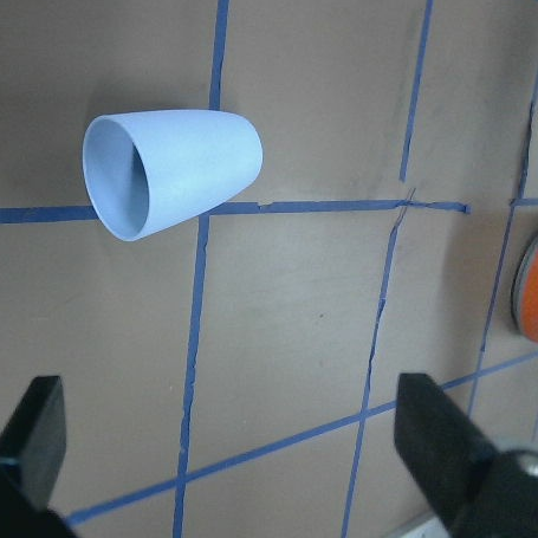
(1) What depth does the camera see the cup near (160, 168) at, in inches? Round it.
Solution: 12 inches.
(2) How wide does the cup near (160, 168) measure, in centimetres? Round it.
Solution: 7 centimetres.
